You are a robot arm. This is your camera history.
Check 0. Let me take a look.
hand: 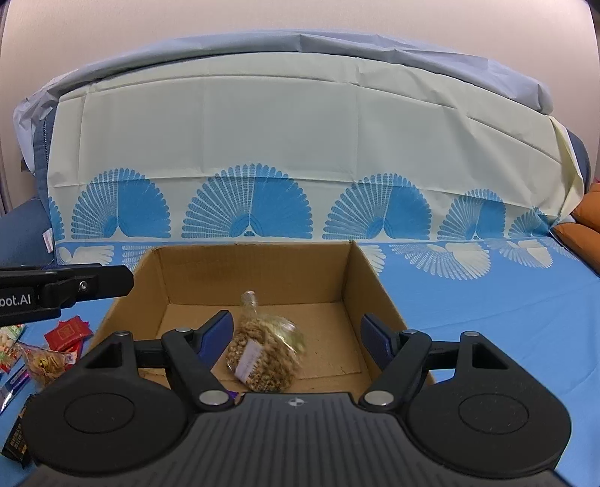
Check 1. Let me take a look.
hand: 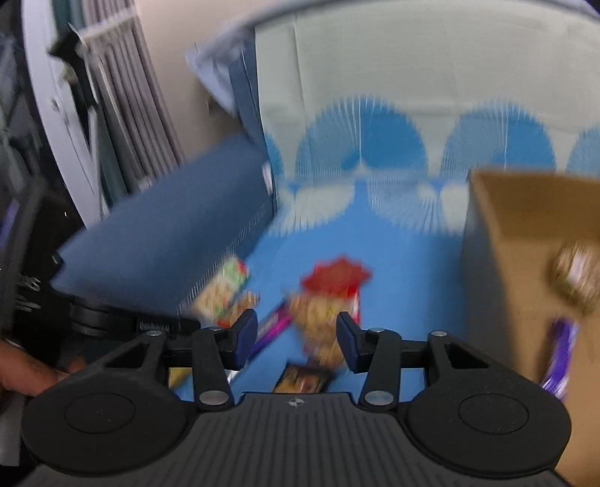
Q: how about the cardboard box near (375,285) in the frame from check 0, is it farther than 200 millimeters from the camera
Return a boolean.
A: True
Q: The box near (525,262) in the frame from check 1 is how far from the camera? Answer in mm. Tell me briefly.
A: It's about 266 millimeters away.
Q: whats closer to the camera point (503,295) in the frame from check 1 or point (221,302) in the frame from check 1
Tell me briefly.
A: I'd say point (503,295) in the frame from check 1.
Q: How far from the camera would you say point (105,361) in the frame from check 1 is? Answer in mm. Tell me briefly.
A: The depth is 65 millimeters.
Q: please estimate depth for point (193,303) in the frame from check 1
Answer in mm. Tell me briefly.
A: Its depth is about 356 millimeters.
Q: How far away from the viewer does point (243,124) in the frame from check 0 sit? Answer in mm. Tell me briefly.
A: 530 millimeters or so.
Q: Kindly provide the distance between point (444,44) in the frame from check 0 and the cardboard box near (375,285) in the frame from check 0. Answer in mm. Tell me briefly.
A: It comes to 839 millimeters.
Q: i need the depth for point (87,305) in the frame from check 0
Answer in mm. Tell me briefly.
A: The camera is 417 millimeters from point (87,305) in the frame from check 0.
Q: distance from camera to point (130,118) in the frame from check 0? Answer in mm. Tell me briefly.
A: Around 484 millimeters.
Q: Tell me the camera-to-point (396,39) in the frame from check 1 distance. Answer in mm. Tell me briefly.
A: Depth: 407 millimeters.
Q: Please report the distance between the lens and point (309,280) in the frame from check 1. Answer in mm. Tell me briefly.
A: About 361 millimeters.
